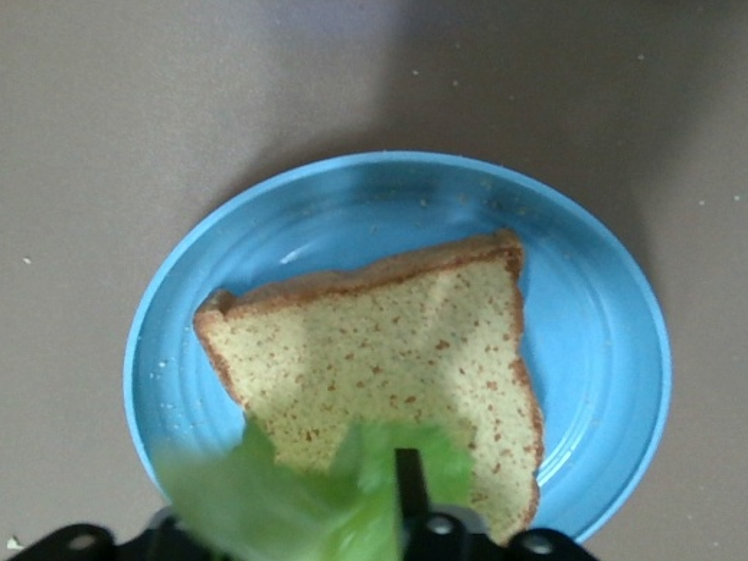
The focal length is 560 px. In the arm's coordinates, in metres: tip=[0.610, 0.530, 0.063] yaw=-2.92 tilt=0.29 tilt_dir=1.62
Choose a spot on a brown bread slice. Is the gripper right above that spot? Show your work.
Brown bread slice: pixel (392, 369)
Going straight down, the gripper lands at: (329, 480)
Gap right in the picture ≈ 0.018 m
Gap up in the picture ≈ 0.013 m
Picture right, in the arm's axes = (cos(yaw), sin(yaw)) = (cos(-2.92), sin(-2.92)) = (-0.976, -0.220)
Picture up, in the arm's axes = (-sin(yaw), cos(yaw)) = (0.220, -0.976)
Move = gap right × picture right + gap up × picture up = 0.018 × (-0.976, -0.220) + 0.013 × (0.220, -0.976) = (-0.015, -0.017) m
New position = tip + move = (0.610, 0.530) + (-0.015, -0.017) = (0.595, 0.513) m
Length of the move = √((-0.015)² + (-0.017)²) = 0.023 m
Lined up (within 0.02 m)? 0.023 ≥ 0.02, so no
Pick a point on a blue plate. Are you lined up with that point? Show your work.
Blue plate: pixel (594, 305)
Going straight down, the gripper lands at: (329, 480)
Gap right in the picture ≈ 0.092 m
Gap up in the picture ≈ 0.031 m
Picture right, in the arm's axes = (cos(yaw), sin(yaw)) = (cos(-2.92), sin(-2.92)) = (-0.976, -0.220)
Picture up, in the arm's axes = (-sin(yaw), cos(yaw)) = (0.220, -0.976)
Move = gap right × picture right + gap up × picture up = 0.092 × (-0.976, -0.220) + 0.031 × (0.220, -0.976) = (-0.083, -0.050) m
New position = tip + move = (0.610, 0.530) + (-0.083, -0.050) = (0.527, 0.480) m
Length of the move = √((-0.083)² + (-0.050)²) = 0.097 m
Lined up (within 0.02 m)? 0.097 ≥ 0.02, so no
